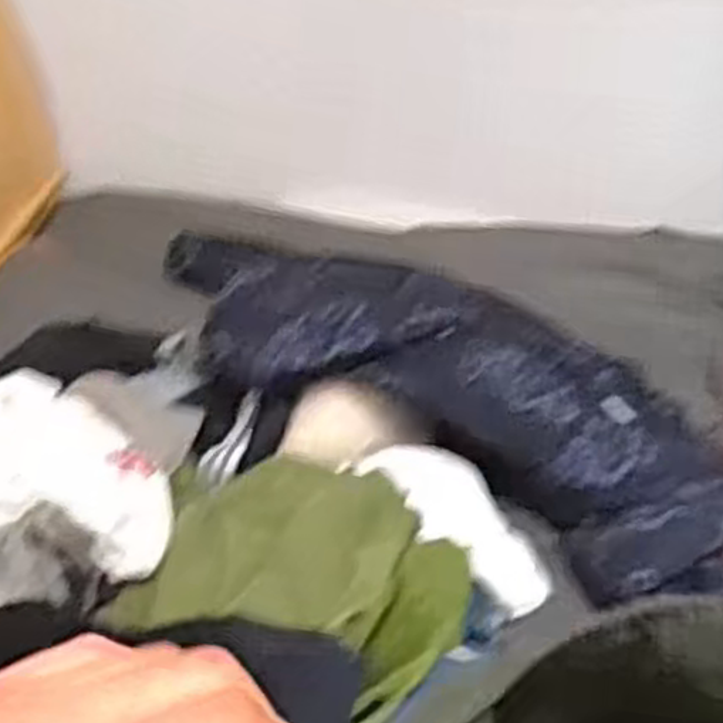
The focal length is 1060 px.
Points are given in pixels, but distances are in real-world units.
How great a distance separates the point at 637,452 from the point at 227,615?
543 millimetres

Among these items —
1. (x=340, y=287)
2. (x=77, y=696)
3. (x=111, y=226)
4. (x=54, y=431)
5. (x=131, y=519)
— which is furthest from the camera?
(x=111, y=226)

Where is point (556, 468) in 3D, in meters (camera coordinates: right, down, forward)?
(0.245, 0.133, 1.325)

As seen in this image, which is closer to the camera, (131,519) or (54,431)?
(131,519)

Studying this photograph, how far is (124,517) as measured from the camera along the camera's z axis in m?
1.14

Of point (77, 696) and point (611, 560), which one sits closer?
point (77, 696)

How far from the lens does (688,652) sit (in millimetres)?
215

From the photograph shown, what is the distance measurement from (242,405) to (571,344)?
495mm

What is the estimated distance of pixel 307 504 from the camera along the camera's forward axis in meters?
1.18

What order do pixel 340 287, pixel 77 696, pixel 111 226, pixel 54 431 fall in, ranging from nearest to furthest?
pixel 77 696, pixel 54 431, pixel 340 287, pixel 111 226

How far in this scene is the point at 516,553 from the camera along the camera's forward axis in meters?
1.33

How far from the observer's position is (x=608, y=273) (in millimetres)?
1985

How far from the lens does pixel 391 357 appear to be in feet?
4.45

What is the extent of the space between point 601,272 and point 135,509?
3.701 feet

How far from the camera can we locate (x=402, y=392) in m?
1.38

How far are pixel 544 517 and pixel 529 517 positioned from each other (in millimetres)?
22

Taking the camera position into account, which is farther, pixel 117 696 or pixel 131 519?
pixel 131 519

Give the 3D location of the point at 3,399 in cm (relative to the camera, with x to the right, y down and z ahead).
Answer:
(-44.3, 4.6, 138.4)

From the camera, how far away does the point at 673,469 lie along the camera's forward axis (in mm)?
1321

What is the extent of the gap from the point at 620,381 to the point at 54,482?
2.572 feet

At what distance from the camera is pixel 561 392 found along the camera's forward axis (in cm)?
133.8

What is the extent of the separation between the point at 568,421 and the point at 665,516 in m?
0.17

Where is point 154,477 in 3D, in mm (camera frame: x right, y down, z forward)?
(-230, 129, 1231)
